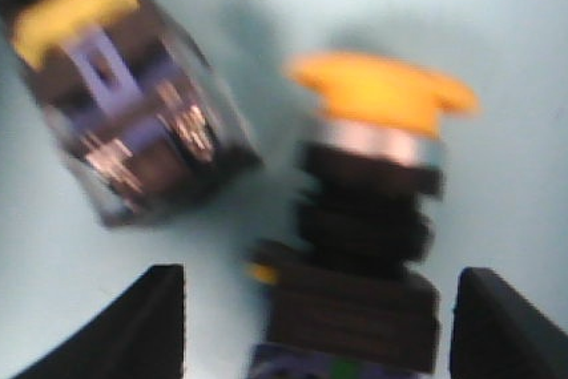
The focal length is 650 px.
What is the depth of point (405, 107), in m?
0.131
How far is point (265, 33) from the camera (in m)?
0.176
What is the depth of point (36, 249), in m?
0.171
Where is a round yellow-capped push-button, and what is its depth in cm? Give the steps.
Pixel: (367, 88)
Endpoints: (377, 124), (390, 59)
Size in the image = √((390 - 377)² + (124 - 59)²) = 66 px
True size ≈ 1.4 cm
Depth = focal length × true size / size in the image = 650 × 1.4 / 66 = 13.8 cm
